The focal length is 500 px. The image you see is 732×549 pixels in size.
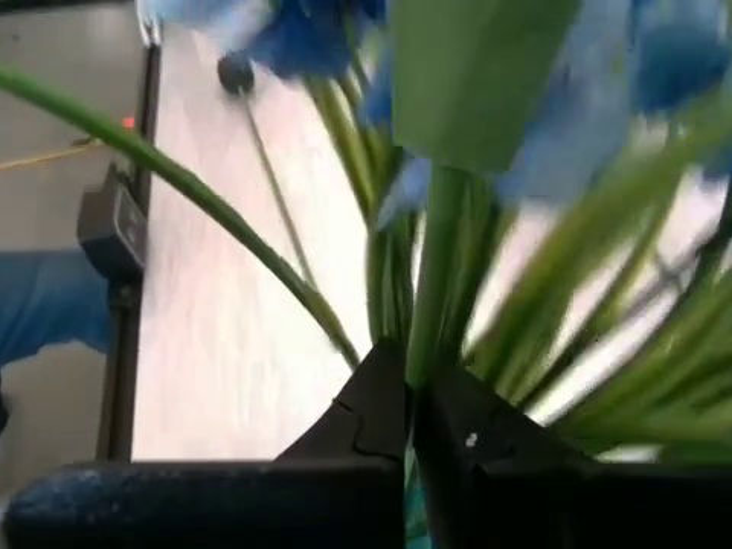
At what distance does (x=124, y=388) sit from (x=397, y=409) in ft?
0.893

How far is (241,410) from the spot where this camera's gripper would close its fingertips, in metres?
0.202

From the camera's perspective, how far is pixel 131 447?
0.270m

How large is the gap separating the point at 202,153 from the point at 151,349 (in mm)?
195

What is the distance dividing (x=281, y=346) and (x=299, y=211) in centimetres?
12.2

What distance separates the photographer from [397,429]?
0.065 metres

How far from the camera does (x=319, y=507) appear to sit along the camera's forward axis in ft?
0.113

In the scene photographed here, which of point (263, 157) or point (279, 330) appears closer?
point (279, 330)

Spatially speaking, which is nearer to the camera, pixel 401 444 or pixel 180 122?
pixel 401 444

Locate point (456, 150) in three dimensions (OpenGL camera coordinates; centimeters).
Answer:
(1.2, 1.6, -6.5)

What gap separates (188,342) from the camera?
1.024ft

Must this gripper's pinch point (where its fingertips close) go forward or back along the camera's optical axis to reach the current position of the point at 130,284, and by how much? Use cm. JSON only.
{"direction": "forward", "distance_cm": 22.6}

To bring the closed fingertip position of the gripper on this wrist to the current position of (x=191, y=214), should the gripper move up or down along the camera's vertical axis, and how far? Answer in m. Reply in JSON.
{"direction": "up", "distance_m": 0.066}

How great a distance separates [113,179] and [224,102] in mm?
178

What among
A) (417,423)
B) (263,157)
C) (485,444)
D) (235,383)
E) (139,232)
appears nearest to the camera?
(485,444)

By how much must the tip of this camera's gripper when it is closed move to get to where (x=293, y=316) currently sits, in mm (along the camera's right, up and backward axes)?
(-58, -9, -217)

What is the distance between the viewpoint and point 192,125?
0.452 metres

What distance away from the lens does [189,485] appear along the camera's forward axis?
0.034 m

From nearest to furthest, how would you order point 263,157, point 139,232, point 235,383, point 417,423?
point 417,423 < point 235,383 < point 139,232 < point 263,157

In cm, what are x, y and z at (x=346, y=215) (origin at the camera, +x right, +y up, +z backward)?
(-1.5, 4.6, -38.5)

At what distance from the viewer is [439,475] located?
7.6 centimetres

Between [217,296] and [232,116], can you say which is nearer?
[217,296]

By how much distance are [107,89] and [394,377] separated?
1.727ft

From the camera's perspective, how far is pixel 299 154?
0.429 meters

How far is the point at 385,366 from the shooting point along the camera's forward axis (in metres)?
0.087

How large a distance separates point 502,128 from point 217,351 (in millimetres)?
277

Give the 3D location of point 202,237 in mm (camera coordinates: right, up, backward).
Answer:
(-123, 28, -368)
